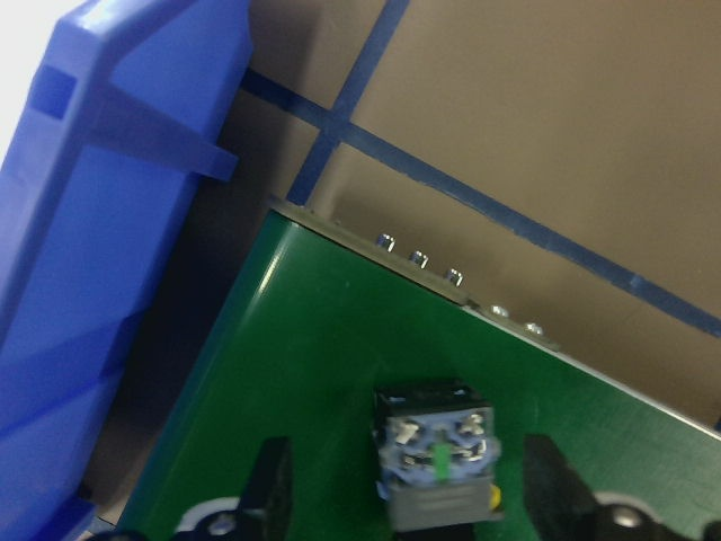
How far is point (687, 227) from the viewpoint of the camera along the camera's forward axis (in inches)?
10.09

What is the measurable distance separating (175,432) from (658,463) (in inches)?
7.11

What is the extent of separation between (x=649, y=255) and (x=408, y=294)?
14.4 cm

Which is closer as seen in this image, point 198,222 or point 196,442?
point 196,442

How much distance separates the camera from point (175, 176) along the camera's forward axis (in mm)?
210

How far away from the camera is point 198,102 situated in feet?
0.652

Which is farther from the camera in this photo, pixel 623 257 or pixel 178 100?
pixel 623 257

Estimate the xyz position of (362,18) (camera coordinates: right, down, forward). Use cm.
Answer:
(-0.1, -12.1, 25.0)

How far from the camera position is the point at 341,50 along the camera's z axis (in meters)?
0.251

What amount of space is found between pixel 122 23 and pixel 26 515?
195 mm

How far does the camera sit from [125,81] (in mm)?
132

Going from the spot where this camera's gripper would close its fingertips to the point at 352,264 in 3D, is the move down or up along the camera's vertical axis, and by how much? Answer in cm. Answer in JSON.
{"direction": "up", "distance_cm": 6.0}

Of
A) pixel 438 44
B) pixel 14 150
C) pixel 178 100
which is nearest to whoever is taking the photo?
pixel 14 150

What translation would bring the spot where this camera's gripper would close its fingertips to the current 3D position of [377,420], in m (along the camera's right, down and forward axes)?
(-0.007, -0.004, 0.026)

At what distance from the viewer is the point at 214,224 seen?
0.845ft

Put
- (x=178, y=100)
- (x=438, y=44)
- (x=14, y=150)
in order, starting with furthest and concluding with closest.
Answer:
(x=438, y=44) > (x=178, y=100) > (x=14, y=150)

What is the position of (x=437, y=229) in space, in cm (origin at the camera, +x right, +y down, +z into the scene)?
(3.7, -2.1, 25.7)

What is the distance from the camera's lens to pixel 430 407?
0.178 meters

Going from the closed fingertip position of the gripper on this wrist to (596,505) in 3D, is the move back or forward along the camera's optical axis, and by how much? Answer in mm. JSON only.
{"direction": "back", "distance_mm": 48}

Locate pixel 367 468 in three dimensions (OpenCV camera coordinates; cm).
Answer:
(0.2, 7.3, 19.4)

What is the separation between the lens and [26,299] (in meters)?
0.134

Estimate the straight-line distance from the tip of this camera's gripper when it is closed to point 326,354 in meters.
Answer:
0.049

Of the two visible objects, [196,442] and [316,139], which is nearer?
[196,442]

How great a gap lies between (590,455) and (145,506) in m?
0.168

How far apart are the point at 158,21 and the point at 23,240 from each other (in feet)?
0.214

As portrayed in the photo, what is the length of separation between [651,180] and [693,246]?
0.039m

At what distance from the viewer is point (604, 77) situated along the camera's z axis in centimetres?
25.0
